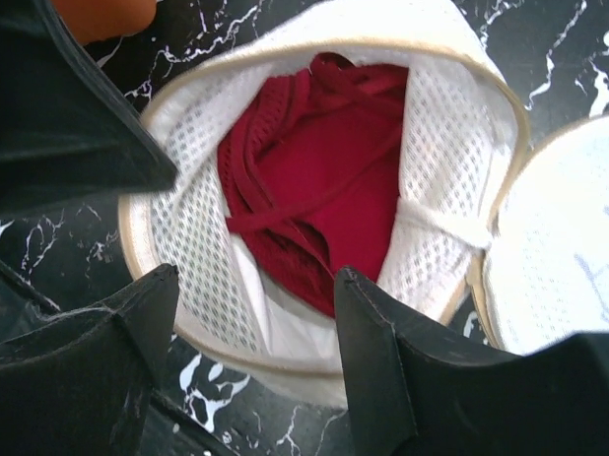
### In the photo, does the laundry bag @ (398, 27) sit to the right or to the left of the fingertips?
right

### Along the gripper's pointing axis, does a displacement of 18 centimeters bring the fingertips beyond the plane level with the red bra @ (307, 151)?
Yep.

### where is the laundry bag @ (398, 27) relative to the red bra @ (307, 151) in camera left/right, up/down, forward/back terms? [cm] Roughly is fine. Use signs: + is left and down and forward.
-3, -3, -7

